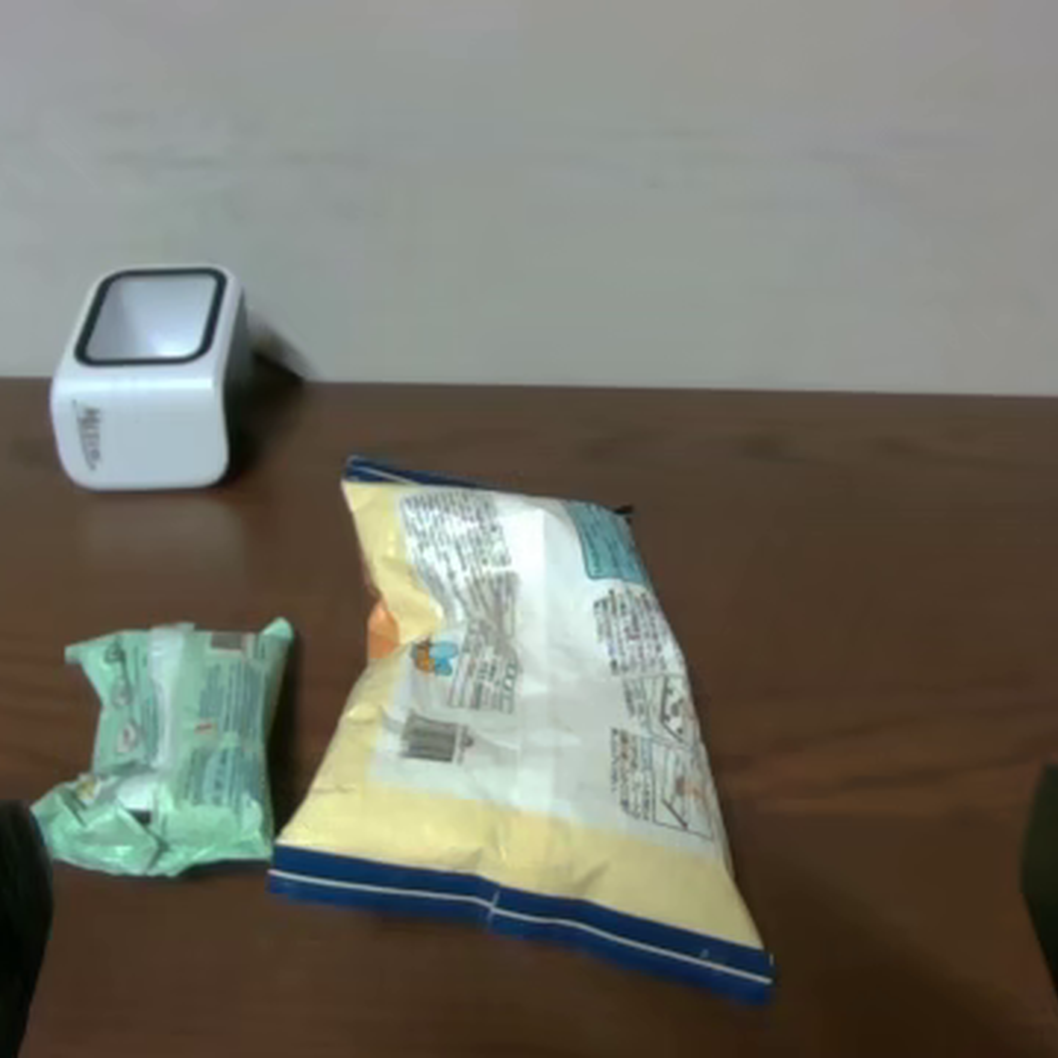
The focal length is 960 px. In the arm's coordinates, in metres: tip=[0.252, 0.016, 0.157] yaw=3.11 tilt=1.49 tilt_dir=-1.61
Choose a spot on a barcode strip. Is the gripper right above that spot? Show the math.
Barcode strip: pixel (436, 736)
Spot straight below the gripper: below the picture
Offset right in the picture ≈ -0.024 m
Offset up in the picture ≈ 0.139 m
Picture right, in the arm's axes = (cos(yaw), sin(yaw)) = (cos(3.11), sin(3.11)) = (-1.000, 0.032)
Picture up, in the arm's axes = (-sin(yaw), cos(yaw)) = (-0.032, -1.000)
Move = offset right × picture right + offset up × picture up = -0.024 × (-1.000, 0.032) + 0.139 × (-0.032, -1.000) = (0.020, -0.140) m
New position = tip + move = (0.252, 0.016) + (0.020, -0.140) = (0.272, -0.124) m
Distance to move = √(0.020² + (-0.140)²) = 0.141 m
Lined up (within 0.02 m)? 0.141 ≥ 0.02, so no
